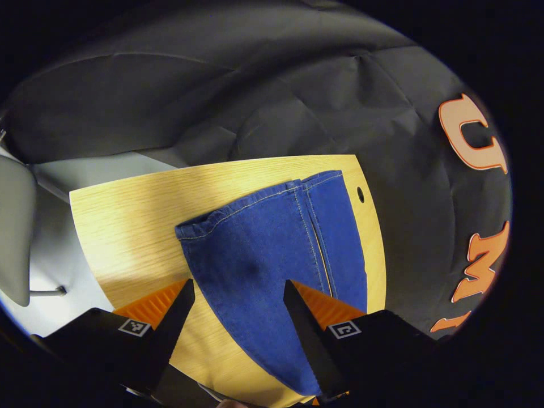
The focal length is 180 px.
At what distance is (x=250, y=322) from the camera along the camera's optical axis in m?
0.178

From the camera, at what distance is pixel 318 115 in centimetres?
67.1

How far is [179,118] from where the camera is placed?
0.607m

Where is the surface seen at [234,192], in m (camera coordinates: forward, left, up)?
(0.223, 0.046, 0.016)

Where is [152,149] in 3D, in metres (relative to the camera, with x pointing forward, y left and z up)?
(0.770, 0.622, 0.337)

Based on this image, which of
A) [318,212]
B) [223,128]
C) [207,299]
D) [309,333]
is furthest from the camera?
[223,128]

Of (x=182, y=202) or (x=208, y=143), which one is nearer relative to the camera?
(x=182, y=202)

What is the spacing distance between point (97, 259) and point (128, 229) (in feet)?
0.158

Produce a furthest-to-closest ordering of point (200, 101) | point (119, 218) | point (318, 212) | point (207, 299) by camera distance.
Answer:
point (200, 101)
point (318, 212)
point (207, 299)
point (119, 218)

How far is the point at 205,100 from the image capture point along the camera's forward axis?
22.12 inches

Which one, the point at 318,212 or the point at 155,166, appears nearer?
the point at 318,212

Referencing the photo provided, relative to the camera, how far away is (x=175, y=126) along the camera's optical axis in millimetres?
653

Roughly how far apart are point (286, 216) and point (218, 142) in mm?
750

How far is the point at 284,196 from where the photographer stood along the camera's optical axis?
27.6 centimetres

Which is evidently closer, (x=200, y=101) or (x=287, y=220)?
(x=287, y=220)

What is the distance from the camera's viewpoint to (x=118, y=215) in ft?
0.402

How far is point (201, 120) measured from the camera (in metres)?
0.695

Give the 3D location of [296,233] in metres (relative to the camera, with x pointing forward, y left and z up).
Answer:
(0.278, -0.039, -0.052)

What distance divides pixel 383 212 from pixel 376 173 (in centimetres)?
19.4

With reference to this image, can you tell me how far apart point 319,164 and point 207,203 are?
1.014ft

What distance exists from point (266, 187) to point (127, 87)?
0.530m

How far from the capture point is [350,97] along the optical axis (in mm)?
557

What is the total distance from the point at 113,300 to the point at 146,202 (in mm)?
117
